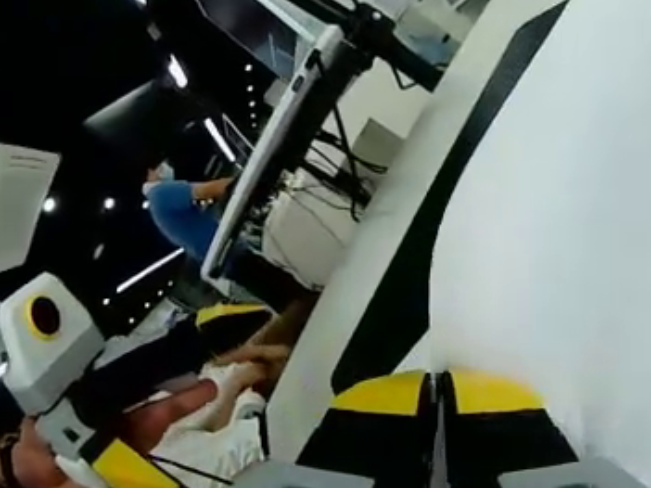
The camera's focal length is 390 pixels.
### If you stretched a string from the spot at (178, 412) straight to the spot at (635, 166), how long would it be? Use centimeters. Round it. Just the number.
27

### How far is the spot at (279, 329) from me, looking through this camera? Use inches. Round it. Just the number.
66

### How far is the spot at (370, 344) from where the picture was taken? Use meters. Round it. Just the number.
0.24

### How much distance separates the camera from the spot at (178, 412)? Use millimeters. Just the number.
229

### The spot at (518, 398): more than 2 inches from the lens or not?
yes

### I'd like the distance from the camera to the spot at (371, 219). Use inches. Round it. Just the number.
15

